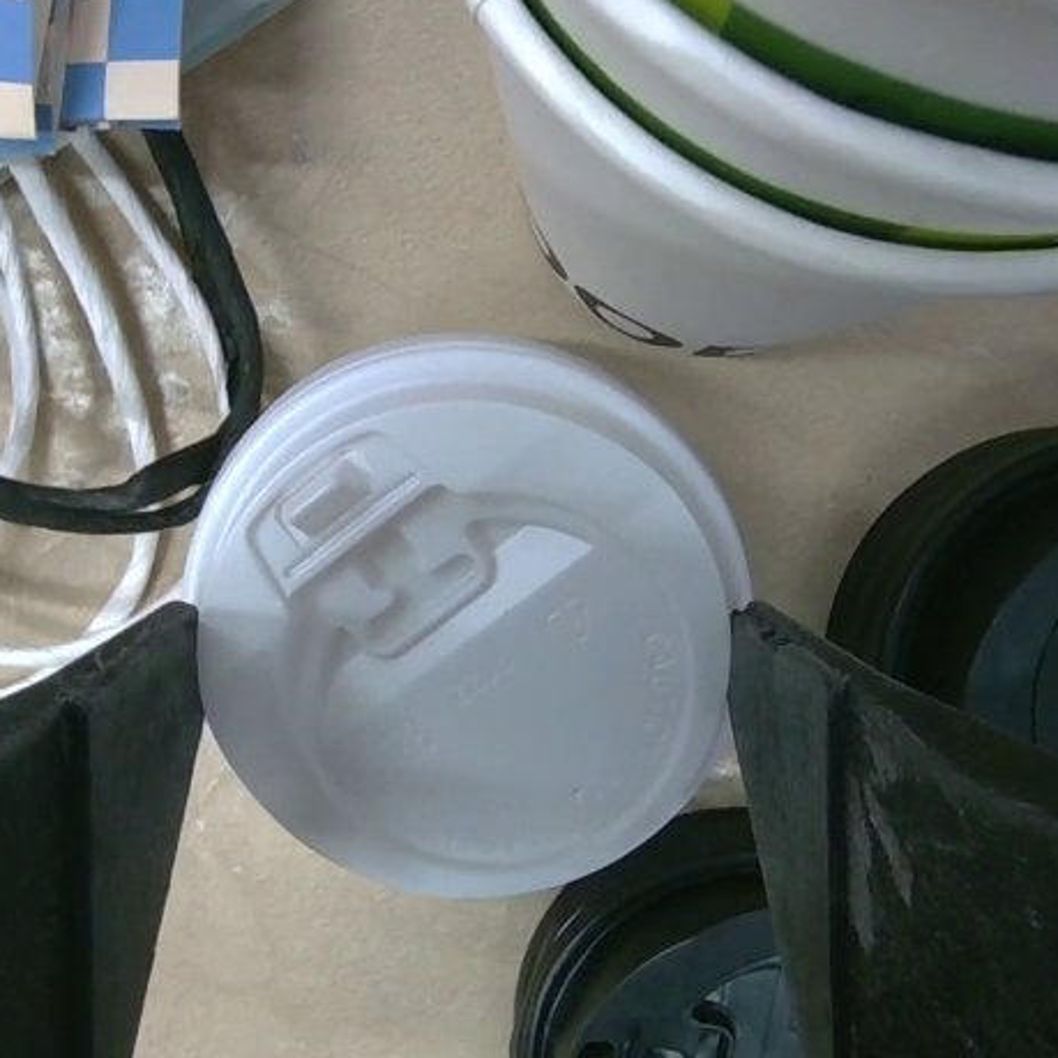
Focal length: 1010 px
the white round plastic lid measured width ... 7.6 cm.
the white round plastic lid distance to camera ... 14.4 cm.
